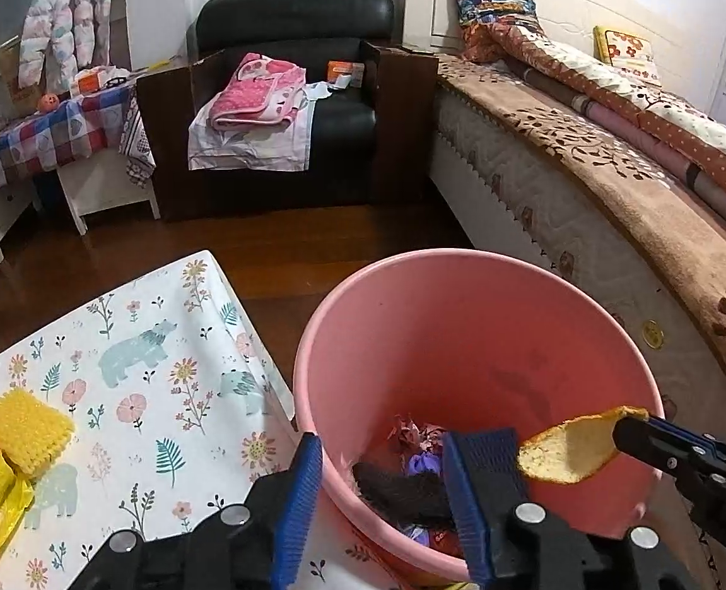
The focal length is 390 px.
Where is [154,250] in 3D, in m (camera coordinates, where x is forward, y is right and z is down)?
(1.156, -0.691, -0.164)

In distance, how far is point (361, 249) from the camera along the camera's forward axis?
3.755 feet

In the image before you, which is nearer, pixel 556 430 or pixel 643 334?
pixel 556 430

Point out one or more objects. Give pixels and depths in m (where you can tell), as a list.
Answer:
- checked side table (23, 138)
- black armchair (344, 127): 1.094 m
- peel (572, 447): 0.163 m
- bed (673, 201): 0.465 m
- pink bin (389, 334): 0.291 m

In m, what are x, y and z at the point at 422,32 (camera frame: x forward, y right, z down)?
(1.390, 0.231, -1.146)

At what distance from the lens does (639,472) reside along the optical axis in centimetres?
16.1

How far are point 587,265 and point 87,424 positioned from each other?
2.179ft

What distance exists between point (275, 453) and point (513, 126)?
779 millimetres

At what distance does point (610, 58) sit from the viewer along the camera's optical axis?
1.351m

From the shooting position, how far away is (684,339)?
0.359 m

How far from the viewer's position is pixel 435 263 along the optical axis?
27.6 centimetres

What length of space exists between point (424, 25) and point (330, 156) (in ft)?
2.768

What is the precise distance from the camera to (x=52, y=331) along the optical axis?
0.794 ft

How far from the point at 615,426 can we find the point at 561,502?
4.96 inches

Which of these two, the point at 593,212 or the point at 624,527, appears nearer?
the point at 624,527

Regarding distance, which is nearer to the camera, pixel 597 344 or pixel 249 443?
pixel 249 443

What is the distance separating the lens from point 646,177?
52.8cm

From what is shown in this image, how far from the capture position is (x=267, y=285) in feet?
3.398
